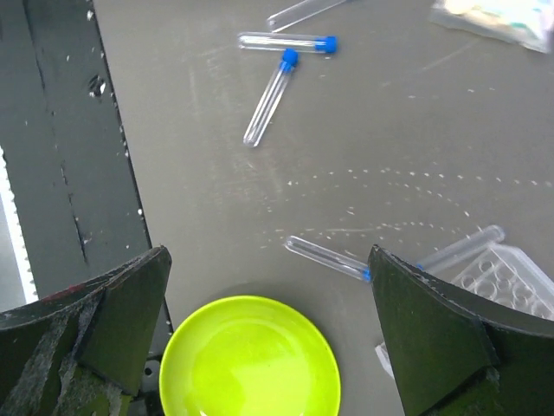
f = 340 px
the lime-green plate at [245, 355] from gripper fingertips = 17.9 centimeters
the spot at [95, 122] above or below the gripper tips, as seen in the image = above
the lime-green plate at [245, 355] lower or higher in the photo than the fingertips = lower
